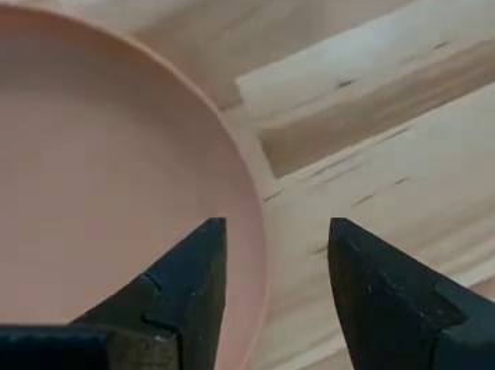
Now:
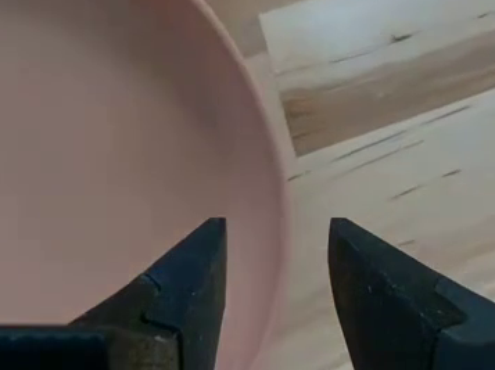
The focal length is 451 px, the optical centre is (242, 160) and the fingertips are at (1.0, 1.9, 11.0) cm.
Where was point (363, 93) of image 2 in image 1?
[323, 127]
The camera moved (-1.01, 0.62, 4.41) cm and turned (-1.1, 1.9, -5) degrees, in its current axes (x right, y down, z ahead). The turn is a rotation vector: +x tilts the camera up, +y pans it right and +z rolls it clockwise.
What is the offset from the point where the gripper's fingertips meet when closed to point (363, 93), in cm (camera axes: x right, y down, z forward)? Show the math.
Same point in image 1: (323, 127)
Lens distortion: small
Corrected for the turn = (323, 127) rotated by (1.1, -1.9, 5) degrees = (311, 125)
Disparity in x = 311 - 363 = -52 px
Pixels from centre = 311 - 242 = 69 px
Depth = (focal length · move right - pixels from centre · move ahead) / disparity = (451 · (-1.01) - 69 · 4.41) / (-52) = (-455.51 - 304.29) / (-52) = -759.8 / (-52) = 14.6 cm
Right of the camera = (x - centre x) · depth / focal length = (363 - 242) · 14.6 / 451 = 3.9 cm
Down from the camera = (y - centre y) · depth / focal length = (93 - 160) · 14.6 / 451 = -2.2 cm
Offset = (right, down, depth) - fingertips = (3.9, -2.2, 14.6) - (1.0, 1.9, 11.0) = (2.9, -4.1, 3.6) cm
Between the fingers? no
